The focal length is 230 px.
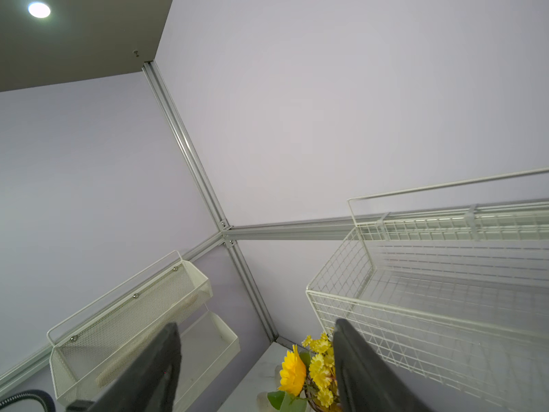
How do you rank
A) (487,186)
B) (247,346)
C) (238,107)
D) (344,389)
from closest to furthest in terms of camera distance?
(344,389) → (487,186) → (238,107) → (247,346)

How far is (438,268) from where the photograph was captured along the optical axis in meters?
0.368

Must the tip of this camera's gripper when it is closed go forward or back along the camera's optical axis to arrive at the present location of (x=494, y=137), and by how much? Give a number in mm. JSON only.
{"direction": "forward", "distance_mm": 167}

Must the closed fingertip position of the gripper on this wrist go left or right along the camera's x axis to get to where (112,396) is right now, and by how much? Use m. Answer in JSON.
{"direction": "left", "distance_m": 0.034}

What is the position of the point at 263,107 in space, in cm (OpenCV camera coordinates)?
(-2.5, -18.2, 45.5)

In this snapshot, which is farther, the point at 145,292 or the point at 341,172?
the point at 145,292

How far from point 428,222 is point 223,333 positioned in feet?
1.922

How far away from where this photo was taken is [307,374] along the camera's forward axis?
0.368 meters

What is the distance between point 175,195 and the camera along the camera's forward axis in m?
0.689

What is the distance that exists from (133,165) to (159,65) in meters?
0.291

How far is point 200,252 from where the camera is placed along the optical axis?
71.2cm

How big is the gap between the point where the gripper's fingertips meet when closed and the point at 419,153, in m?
0.312

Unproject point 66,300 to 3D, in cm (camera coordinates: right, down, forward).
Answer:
(-48.9, 20.6, 50.1)

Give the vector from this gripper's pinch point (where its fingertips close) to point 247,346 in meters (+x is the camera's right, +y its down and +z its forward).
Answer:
(-0.087, 0.400, 0.697)

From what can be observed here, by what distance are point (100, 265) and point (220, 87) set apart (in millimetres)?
508

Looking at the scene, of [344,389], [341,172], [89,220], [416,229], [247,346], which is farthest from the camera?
[247,346]

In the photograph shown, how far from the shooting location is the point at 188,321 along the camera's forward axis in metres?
0.655

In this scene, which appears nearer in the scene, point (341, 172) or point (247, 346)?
point (341, 172)

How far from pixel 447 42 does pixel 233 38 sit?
0.344 metres

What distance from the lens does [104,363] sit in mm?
420

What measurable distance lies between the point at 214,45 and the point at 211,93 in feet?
0.332

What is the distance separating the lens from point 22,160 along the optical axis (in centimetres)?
47.5

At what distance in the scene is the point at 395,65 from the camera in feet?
0.949

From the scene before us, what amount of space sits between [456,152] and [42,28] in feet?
7.780

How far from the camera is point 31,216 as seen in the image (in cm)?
47.7

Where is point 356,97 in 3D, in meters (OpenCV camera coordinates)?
(0.114, -0.143, 0.333)

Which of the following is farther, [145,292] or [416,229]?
[145,292]
